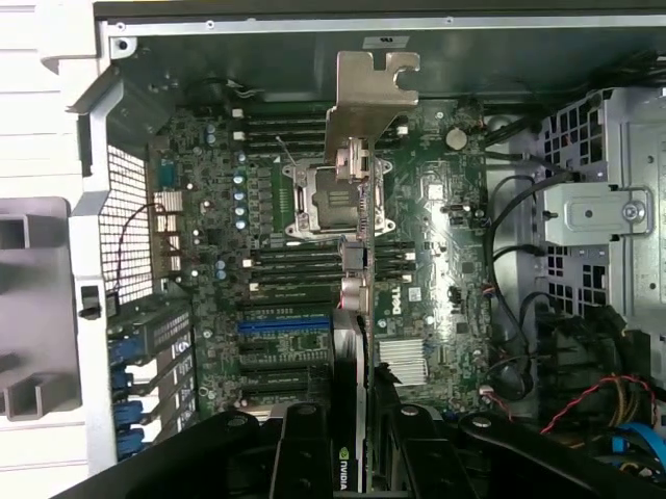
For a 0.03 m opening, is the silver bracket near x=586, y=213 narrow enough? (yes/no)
no
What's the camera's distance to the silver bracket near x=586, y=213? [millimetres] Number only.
315
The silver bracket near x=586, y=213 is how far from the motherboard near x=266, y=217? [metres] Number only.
0.265
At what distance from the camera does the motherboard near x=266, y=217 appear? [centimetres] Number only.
37.9
